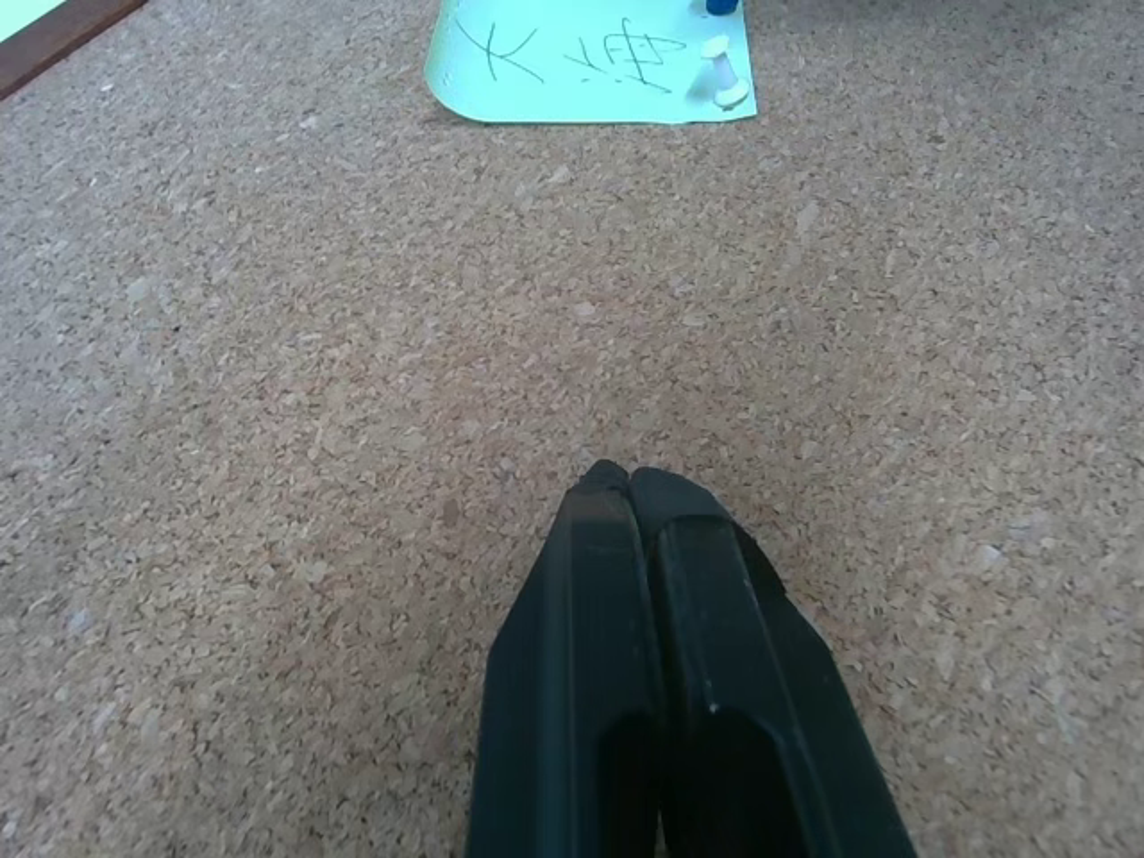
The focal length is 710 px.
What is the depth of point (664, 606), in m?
0.069
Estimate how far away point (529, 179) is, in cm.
14.1
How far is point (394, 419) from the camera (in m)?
0.115
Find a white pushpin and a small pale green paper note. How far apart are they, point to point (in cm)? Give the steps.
White pushpin: pixel (733, 90), depth ~ 14.8 cm
Small pale green paper note: pixel (510, 61), depth ~ 16.0 cm
Gap in the image plane ~ 5.0 cm
Depth gap = 16.0 - 14.8 = 1.2 cm
Straight-line distance = sqrt(gap in the image plane**2 + depth gap**2) = sqrt(5.0**2 + 1.2**2) = 5.1 cm
